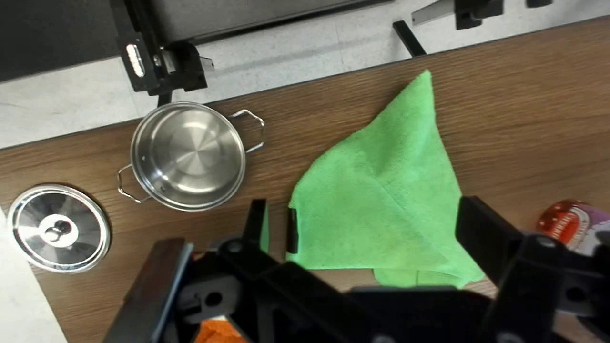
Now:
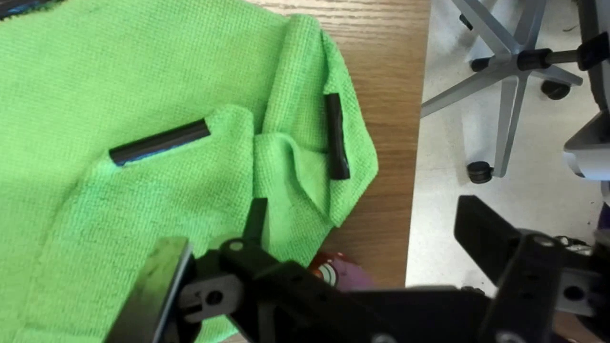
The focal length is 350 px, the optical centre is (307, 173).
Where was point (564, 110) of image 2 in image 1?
out of view
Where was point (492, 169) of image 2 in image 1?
out of view
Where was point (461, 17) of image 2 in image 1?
out of view
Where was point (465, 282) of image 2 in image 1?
out of view
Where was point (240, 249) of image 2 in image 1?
on the gripper
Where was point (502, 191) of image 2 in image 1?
out of view
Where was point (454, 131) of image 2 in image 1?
out of view
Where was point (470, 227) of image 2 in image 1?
on the gripper
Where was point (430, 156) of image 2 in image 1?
hidden
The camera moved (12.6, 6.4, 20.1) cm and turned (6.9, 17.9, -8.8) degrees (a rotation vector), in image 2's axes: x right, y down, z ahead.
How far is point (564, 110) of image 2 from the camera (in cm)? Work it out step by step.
Match in image 1: out of view, so can't triangulate
Depth: about 113.6 cm
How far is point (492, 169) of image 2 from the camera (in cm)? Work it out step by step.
Match in image 1: out of view, so can't triangulate
Depth: about 106.1 cm
